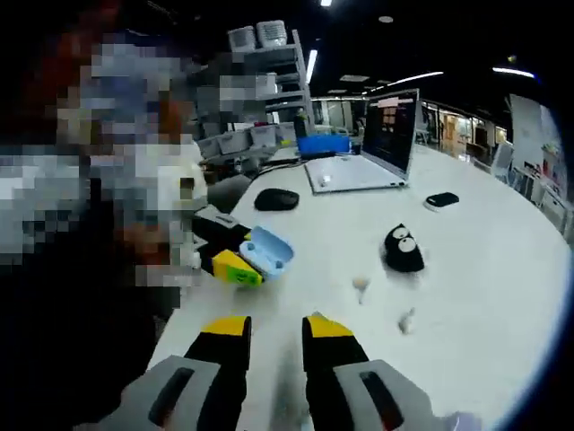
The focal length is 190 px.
Now find how far the point at [264, 266] is from the point at [326, 162]. [inches] Roughly is fine. Reply in plain English.
Answer: 22 inches
Would you say the point at [264, 266] or the point at [214, 137] is farther from the camera? Reply in plain English.
Answer: The point at [214, 137].
Tell me the distance between the camera and the point at [223, 313]. [inches] Roughly is fine. Reply in plain English.
Answer: Estimated at 8 inches.
Quick one: depth of the point at [251, 201] (inches)? Roughly is fine. Reply in plain English.
Answer: Around 18 inches.
How far is the point at [326, 162] from where the picture was taken (inches)? Roughly is fine. Reply in plain English.
Answer: 25 inches, roughly.
Judging from the image, how far is the point at [394, 94] from the point at [251, 201] (inches)? Roughly is fine. Reply in plain English.
Answer: Somewhere around 21 inches.
Find the distance between the point at [267, 252] and the camera. [inches] Roughly is fine. Reply in plain English.
Answer: It's roughly 7 inches from the lens.
Distance, the point at [267, 252] to the point at [214, 137] (inches)? Roughly is fine. Reply in plain English.
Answer: Approximately 85 inches.
